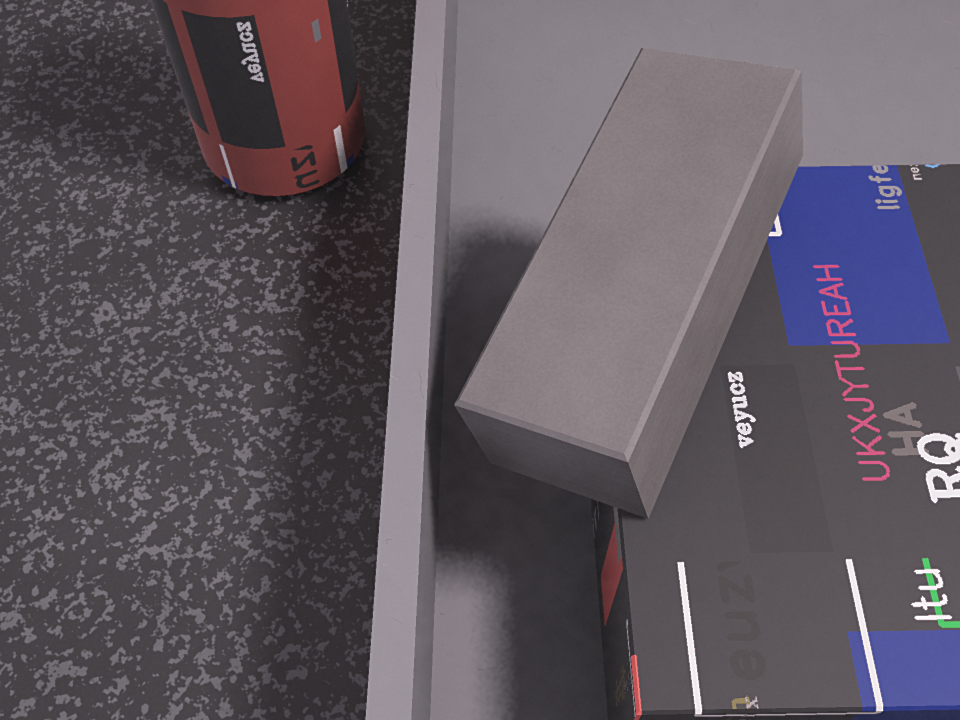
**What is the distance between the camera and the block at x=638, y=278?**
25.6 centimeters

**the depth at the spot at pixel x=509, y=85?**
42.9 centimeters

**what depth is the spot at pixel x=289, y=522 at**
33.0 centimeters

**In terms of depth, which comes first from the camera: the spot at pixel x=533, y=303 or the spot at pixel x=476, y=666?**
the spot at pixel x=533, y=303

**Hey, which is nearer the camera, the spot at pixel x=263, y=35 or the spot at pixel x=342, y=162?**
the spot at pixel x=263, y=35

